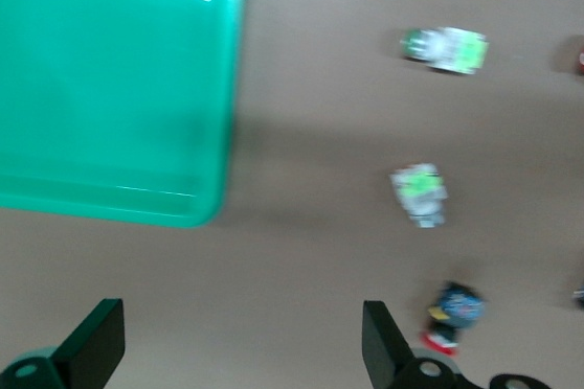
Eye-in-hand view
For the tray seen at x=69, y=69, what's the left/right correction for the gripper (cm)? 18.9 cm to the left
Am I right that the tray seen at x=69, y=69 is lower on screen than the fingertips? no
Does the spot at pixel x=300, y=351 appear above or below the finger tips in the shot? below
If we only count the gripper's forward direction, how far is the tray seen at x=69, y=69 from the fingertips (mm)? ~247 mm
